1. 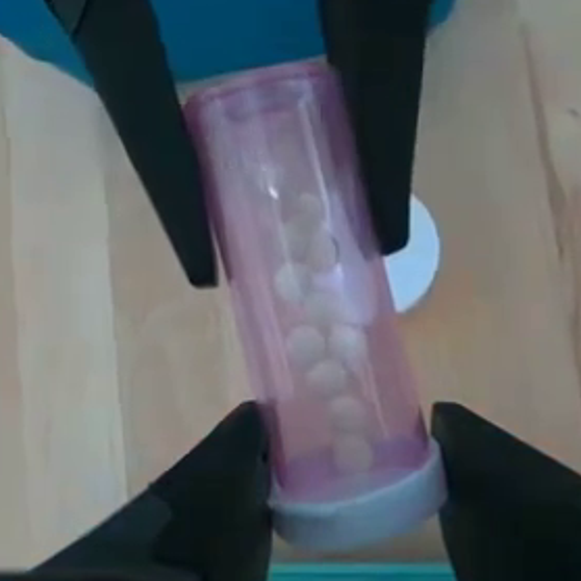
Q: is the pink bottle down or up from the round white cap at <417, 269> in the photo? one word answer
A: down
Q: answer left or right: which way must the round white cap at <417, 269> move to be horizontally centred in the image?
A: left
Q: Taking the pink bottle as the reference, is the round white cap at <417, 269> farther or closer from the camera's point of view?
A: farther
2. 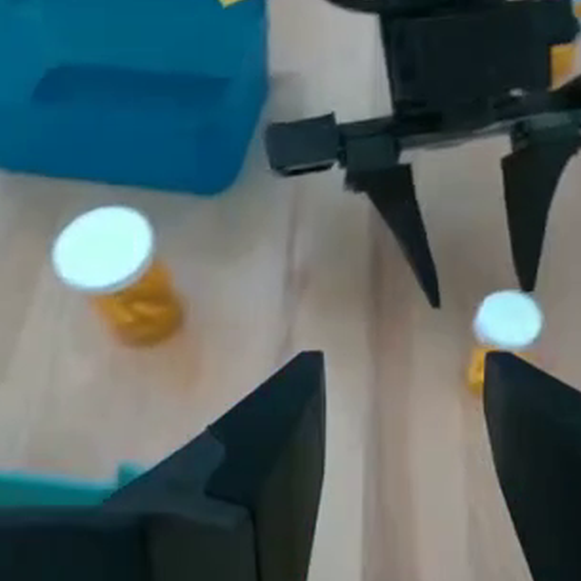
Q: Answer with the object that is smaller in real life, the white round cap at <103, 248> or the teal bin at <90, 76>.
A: the white round cap
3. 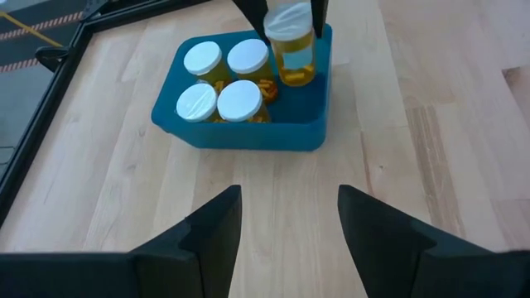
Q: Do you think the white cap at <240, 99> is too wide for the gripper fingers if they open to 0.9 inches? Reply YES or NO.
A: YES
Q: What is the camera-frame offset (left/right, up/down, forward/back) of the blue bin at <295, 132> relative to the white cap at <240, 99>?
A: right: 2.0 inches, down: 1.3 inches, back: 0.6 inches
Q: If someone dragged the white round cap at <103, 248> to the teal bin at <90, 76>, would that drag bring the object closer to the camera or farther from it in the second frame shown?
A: farther
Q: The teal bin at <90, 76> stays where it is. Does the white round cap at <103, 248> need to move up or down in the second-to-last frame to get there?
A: up
